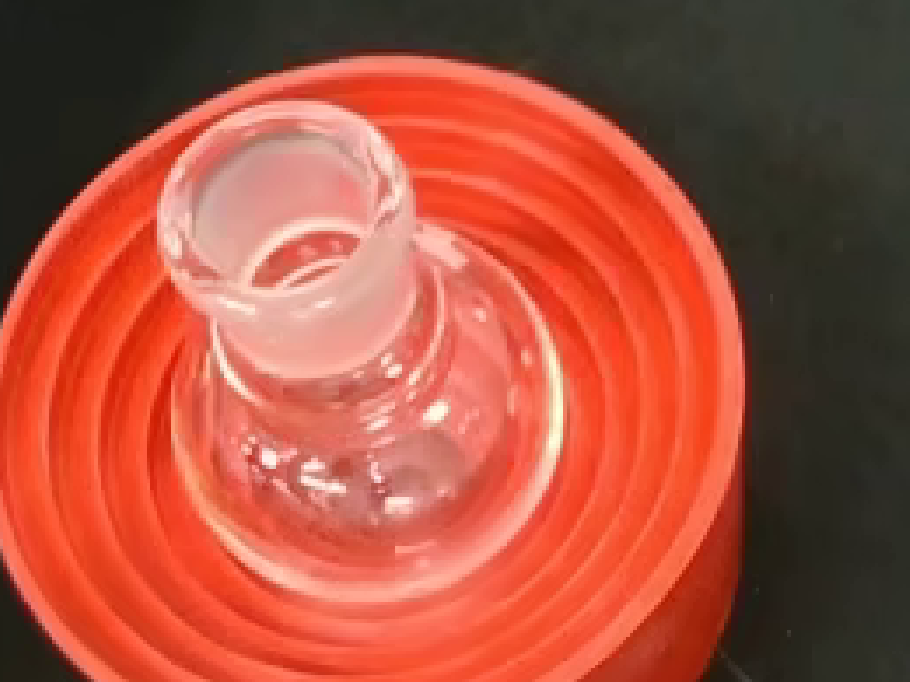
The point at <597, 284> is 3.8 centimeters above the table.
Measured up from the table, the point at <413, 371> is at 6.7 centimeters.
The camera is 28.8 centimeters above the table.
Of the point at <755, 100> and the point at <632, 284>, the point at <755, 100> is lower.
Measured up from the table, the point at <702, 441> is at 4.5 centimeters.
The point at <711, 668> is 0.0 centimeters above the table.
